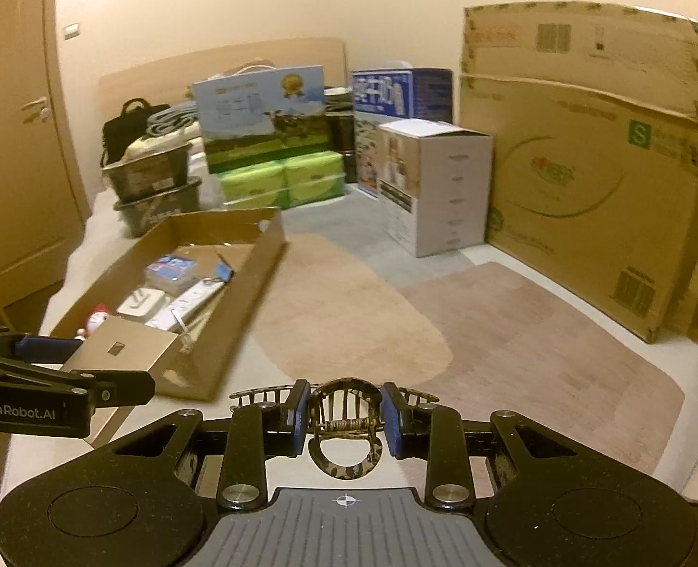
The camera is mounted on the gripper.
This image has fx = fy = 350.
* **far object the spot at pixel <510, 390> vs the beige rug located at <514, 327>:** The beige rug located at <514, 327>.
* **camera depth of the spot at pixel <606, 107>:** 29.9 cm.
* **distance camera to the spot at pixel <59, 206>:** 140.9 cm.
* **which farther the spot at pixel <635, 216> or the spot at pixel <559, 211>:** The spot at pixel <559, 211>.
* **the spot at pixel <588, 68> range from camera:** 30.0 cm.
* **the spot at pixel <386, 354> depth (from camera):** 36.4 cm.
